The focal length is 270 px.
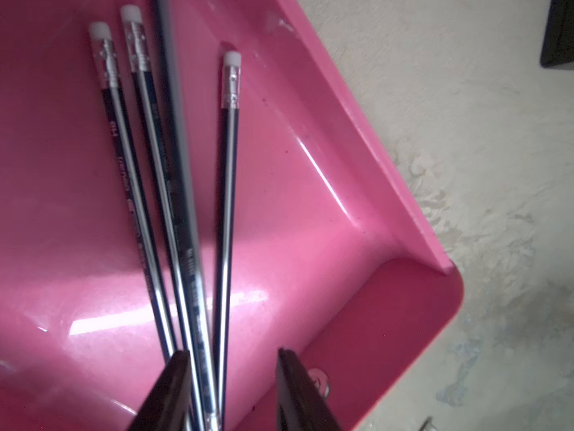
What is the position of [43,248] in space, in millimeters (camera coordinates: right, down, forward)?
(-97, 12, 95)

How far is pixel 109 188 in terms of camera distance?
0.332 ft

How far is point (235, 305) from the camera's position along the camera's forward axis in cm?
14.1

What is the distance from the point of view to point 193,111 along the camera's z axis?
0.110 metres

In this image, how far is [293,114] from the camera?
0.129 metres

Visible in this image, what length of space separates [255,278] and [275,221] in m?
0.030

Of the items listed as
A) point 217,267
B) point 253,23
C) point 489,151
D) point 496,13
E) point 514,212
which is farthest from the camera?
point 514,212

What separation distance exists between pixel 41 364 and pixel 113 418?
0.139ft

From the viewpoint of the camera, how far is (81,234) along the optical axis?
3.94 inches

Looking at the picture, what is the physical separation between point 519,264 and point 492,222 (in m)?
0.048

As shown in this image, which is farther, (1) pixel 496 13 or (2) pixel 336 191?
(1) pixel 496 13

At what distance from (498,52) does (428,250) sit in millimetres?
119

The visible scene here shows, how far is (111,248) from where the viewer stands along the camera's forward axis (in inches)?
4.19

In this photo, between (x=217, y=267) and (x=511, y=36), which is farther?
(x=511, y=36)

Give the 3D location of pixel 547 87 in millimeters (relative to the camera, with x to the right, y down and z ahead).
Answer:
(159, -75, 201)

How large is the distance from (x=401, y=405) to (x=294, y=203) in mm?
168

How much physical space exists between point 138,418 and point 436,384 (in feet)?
0.745

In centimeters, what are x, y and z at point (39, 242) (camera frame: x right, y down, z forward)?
(-9.8, 1.0, 9.4)

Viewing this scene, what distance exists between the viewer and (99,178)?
3.88 inches

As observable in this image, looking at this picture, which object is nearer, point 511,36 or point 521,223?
point 511,36

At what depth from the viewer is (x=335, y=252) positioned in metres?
0.159

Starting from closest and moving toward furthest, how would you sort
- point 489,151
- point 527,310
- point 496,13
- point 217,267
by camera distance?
point 217,267
point 496,13
point 489,151
point 527,310

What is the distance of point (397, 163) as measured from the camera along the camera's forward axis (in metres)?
0.165
